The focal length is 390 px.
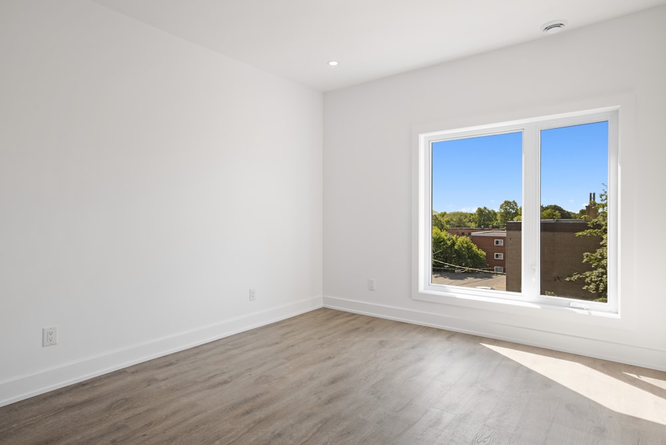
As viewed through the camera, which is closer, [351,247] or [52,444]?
[52,444]

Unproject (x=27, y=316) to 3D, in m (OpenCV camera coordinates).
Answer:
(-1.95, 0.60, 2.50)

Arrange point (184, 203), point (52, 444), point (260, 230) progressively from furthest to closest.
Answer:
point (260, 230) > point (184, 203) > point (52, 444)

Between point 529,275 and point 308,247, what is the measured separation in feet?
7.90

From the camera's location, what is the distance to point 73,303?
8.87ft

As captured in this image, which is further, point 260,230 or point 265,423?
point 260,230

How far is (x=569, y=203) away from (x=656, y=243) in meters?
0.69

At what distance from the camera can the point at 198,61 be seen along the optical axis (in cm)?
351

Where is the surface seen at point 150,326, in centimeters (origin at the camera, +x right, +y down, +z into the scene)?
(-147, 84, 316)

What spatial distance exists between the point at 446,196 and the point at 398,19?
1.84 meters

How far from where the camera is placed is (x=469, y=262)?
4.00m

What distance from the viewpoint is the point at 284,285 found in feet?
14.4

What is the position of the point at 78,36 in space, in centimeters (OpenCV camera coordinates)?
(-178, -130, 273)

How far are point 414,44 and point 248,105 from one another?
172 cm

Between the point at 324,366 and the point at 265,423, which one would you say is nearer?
the point at 265,423

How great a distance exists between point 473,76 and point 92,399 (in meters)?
4.00

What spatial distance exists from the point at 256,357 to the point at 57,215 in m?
1.76

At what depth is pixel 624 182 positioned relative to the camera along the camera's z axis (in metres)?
3.00

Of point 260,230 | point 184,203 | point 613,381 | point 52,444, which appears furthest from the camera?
point 260,230

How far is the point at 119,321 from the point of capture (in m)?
2.95

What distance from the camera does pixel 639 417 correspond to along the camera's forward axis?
7.30 feet

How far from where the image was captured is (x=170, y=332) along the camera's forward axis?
330 cm

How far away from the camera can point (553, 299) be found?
3.47 m
